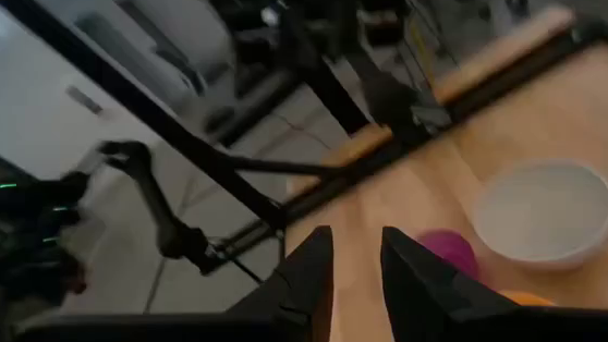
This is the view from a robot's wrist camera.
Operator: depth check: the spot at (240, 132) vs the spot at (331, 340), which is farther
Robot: The spot at (240, 132)
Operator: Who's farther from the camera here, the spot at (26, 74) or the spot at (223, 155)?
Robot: The spot at (26, 74)
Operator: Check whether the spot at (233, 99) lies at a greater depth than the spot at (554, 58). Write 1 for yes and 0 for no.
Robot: 1
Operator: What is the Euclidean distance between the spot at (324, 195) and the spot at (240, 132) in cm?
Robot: 33.7 cm
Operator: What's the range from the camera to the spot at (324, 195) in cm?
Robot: 81.7 cm
